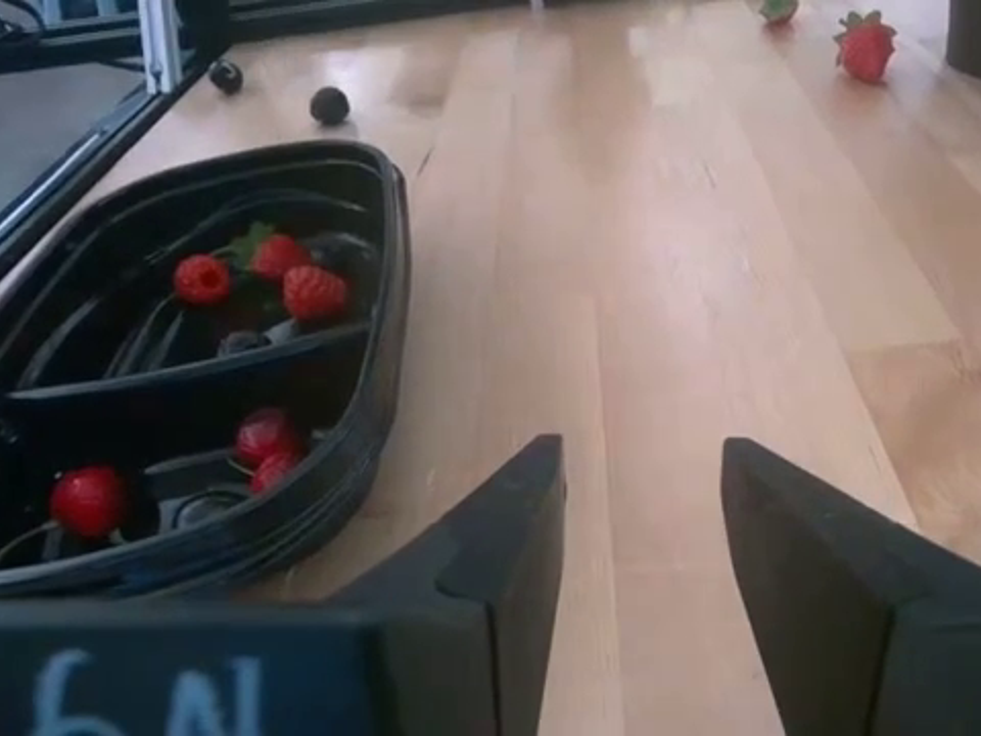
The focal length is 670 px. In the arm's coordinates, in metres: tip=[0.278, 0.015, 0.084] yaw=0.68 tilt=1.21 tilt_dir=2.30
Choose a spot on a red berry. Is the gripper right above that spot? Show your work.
Red berry: at (86, 503)
Spot straight below the gripper: (674, 709)
Error right in the picture: about -0.183 m
Error up in the picture: about 0.059 m
Picture right, in the arm's axes = (cos(yaw), sin(yaw)) = (cos(0.68), sin(0.68)) = (0.778, 0.629)
Picture up, in the arm's axes = (-sin(yaw), cos(yaw)) = (-0.629, 0.778)
Move = error right * picture right + error up * picture up = -0.183 * (0.778, 0.629) + 0.059 * (-0.629, 0.778) = (-0.179, -0.069) m
Target = tip + move = (0.278, 0.015) + (-0.179, -0.069) = (0.099, -0.054) m
Distance to move = sqrt((-0.179)^2 + (-0.069)^2) = 0.192 m
Lined up (within 0.02 m)? 0.192 >= 0.02, so no
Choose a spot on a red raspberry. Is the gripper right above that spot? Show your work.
Red raspberry: at (201, 272)
Spot straight below the gripper: (674, 709)
Error right in the picture: about -0.201 m
Error up in the picture: about 0.188 m
Picture right, in the arm's axes = (cos(yaw), sin(yaw)) = (cos(0.68), sin(0.68)) = (0.778, 0.629)
Picture up, in the arm's axes = (-sin(yaw), cos(yaw)) = (-0.629, 0.778)
Move = error right * picture right + error up * picture up = -0.201 * (0.778, 0.629) + 0.188 * (-0.629, 0.778) = (-0.275, 0.020) m
Target = tip + move = (0.278, 0.015) + (-0.275, 0.020) = (0.003, 0.035) m
Distance to move = sqrt((-0.275)^2 + 0.020^2) = 0.276 m
Lined up (within 0.02 m)? 0.276 >= 0.02, so no
